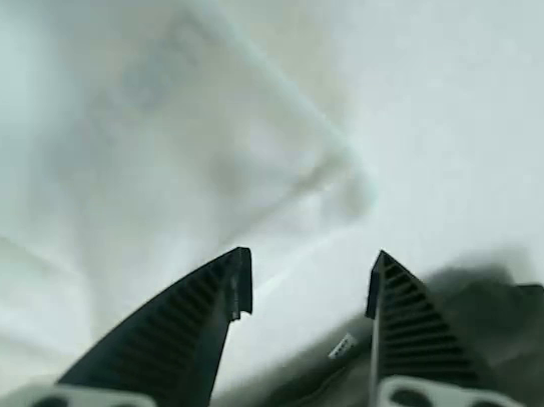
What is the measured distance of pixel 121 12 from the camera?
5.70 inches

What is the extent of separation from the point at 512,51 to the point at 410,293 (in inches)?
4.64

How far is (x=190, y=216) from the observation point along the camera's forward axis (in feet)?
0.555

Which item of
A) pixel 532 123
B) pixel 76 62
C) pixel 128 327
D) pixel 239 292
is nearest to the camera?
pixel 128 327

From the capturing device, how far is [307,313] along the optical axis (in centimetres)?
19.0

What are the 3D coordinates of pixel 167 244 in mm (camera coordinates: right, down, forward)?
(-39, 15, 171)

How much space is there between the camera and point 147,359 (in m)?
0.088

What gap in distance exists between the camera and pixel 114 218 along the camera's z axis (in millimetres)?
164

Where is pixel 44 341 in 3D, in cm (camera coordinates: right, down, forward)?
(-8.7, 5.3, 17.4)

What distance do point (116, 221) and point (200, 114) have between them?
0.049m

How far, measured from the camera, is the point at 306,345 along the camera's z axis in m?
0.195

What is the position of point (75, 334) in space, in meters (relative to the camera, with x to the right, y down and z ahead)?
(-0.075, 0.050, 0.175)

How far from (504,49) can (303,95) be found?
0.263ft

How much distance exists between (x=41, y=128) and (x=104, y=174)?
0.96 inches

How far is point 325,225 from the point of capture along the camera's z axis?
0.179 meters

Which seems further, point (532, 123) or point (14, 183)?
point (532, 123)

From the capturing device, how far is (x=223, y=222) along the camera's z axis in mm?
172

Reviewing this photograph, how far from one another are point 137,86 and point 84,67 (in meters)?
0.017

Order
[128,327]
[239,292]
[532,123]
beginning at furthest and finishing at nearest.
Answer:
[532,123] → [239,292] → [128,327]

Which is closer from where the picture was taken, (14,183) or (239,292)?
(239,292)

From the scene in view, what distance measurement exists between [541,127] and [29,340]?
21.8cm

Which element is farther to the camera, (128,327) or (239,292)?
(239,292)

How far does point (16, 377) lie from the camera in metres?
0.176
